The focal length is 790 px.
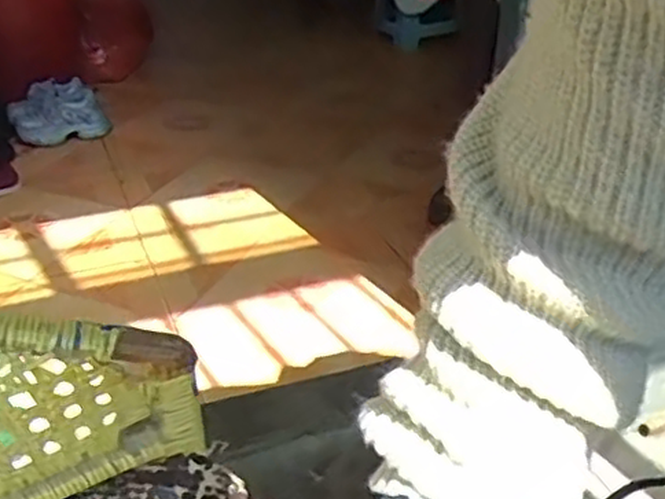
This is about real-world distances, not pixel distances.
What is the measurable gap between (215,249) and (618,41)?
5.090ft

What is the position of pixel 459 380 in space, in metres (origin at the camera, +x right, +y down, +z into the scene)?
(0.053, 0.054, 0.328)

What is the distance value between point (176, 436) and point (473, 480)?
258 mm

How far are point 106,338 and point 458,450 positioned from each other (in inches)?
10.04

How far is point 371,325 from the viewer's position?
1.540 m

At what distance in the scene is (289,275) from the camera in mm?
1629

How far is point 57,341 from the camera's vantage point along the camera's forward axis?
18.71 inches

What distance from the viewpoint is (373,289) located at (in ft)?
5.215

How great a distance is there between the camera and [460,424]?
32.7cm

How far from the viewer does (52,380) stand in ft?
1.561

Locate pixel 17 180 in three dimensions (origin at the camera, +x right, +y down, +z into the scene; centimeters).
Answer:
(-88.1, -19.2, 217.4)

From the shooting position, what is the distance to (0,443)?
46.8 centimetres

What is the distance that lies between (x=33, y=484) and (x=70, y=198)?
5.572ft

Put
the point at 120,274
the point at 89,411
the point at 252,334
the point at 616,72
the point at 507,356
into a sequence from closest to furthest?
the point at 616,72 < the point at 507,356 < the point at 89,411 < the point at 252,334 < the point at 120,274

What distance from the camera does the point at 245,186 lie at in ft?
6.735

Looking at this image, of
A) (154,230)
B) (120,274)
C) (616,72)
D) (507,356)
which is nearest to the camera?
(616,72)

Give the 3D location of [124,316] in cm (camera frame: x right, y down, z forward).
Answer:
(-41.0, 13.3, 152.5)

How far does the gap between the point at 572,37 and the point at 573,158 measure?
0.043 metres

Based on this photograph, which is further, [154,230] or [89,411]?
[154,230]

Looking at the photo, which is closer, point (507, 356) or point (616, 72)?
point (616, 72)

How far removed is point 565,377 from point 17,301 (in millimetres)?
1506

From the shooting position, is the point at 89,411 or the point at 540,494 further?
the point at 89,411

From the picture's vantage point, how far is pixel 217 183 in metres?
2.106
